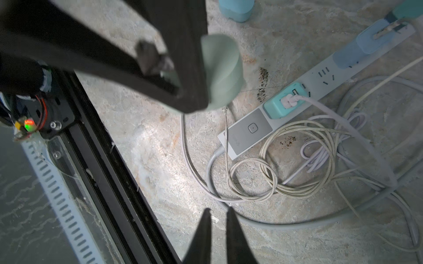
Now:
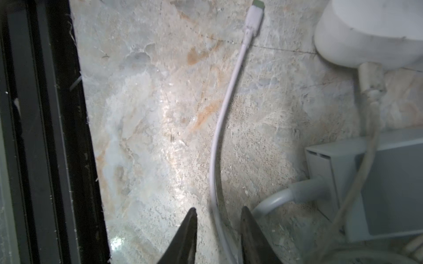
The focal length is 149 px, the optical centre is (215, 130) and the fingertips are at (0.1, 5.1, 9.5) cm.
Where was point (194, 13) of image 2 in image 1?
[156, 100]
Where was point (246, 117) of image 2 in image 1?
[192, 133]
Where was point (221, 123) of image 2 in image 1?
[182, 139]
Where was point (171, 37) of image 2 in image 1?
[150, 113]
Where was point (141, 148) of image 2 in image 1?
[154, 165]
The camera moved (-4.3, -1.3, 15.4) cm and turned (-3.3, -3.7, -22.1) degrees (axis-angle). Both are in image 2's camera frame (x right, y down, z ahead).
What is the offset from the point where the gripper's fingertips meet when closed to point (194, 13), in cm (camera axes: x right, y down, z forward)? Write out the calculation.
In image 1: (156, 100)
Lens distortion: small
Corrected for the turn = (156, 100) rotated by (3.3, 3.7, 22.1) degrees = (183, 74)
Disparity in y = 74 - 13 = 61 px
Pixels from centre = 74 - 130 = -56 px
Depth = (focal length * move down - pixels from centre * move ahead) / disparity = (149 * (-1.3) - (-56) * 15.4) / 61 = (-193.7 - (-862.4)) / 61 = 668.7 / 61 = 11.0 cm
Right of the camera ~ -1.6 cm
Down from the camera ~ -8.1 cm
Offset = (right, down, depth) - fingertips = (-1.6, -8.1, 11.0) - (0.1, 5.1, 9.5) = (-1.7, -13.2, 1.5) cm
Between the fingers? no
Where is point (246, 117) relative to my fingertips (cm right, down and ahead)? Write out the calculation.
In image 1: (192, 133)
Lens distortion: small
Corrected for the turn = (192, 133) rotated by (3.3, 3.7, 22.1) degrees = (204, 118)
Disparity in x = 204 - 246 = -42 px
Pixels from centre = 204 - 215 = -11 px
Depth = (focal length * move right - pixels from centre * move ahead) / disparity = (149 * (-4.3) - (-11) * 15.4) / (-42) = (-640.7 - (-169.4)) / (-42) = -471.3 / (-42) = 11.2 cm
Right of the camera = (x - centre x) * depth / focal length = (246 - 215) * 11.2 / 149 = 2.3 cm
Down from the camera = (y - centre y) * depth / focal length = (117 - 130) * 11.2 / 149 = -1.0 cm
Offset = (right, down, depth) - fingertips = (2.3, -1.0, 11.2) - (0.1, 5.1, 9.5) = (2.2, -6.1, 1.7) cm
Between the fingers? no
